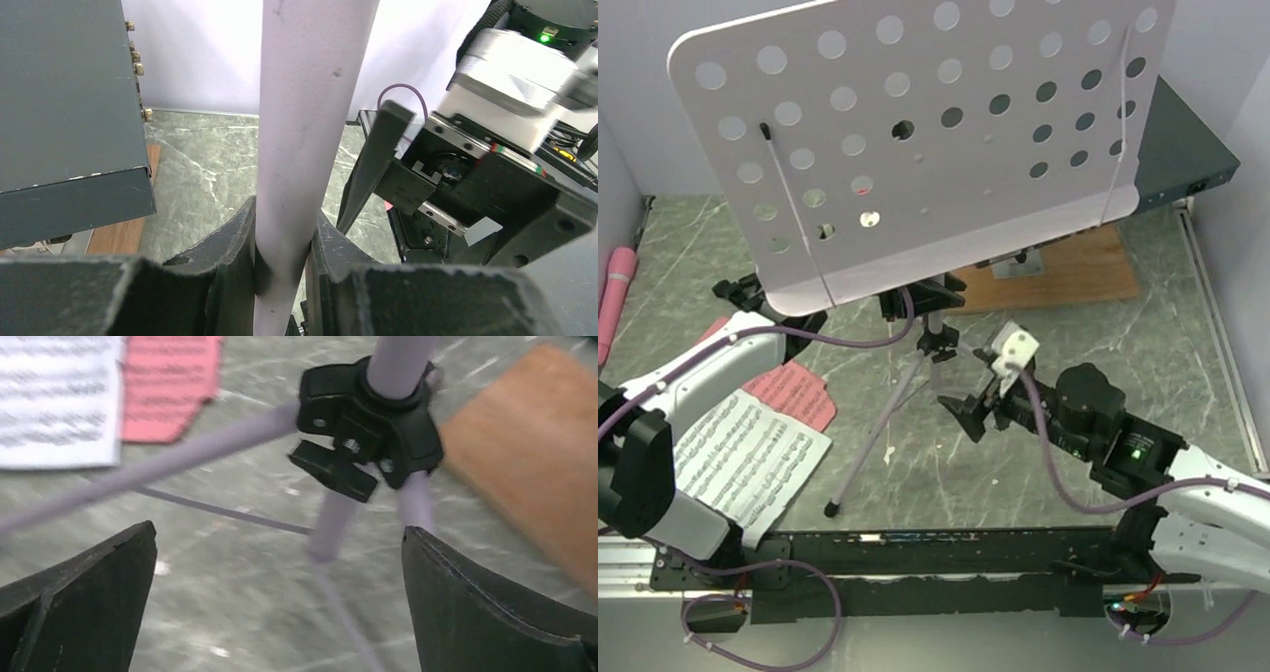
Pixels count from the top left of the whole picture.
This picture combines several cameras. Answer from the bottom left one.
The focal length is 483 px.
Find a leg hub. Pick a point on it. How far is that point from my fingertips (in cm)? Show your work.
Where the fingertips would meet: pixel (276, 536), depth ~ 14.9 cm
Leg hub: pixel (367, 421), depth ~ 18.0 cm
Forward = object depth - fingertip depth = 18.0 - 14.9 = 3.1 cm
Right of the fingertips ~ 3.3 cm
Down from the fingertips ~ -3.9 cm
Total distance = sqrt(forward**2 + right**2 + down**2) = sqrt(3.1**2 + 3.3**2 + (-3.9)**2) = 6.0 cm
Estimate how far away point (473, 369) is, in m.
0.51
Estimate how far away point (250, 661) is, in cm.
34.0
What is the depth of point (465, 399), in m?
0.49
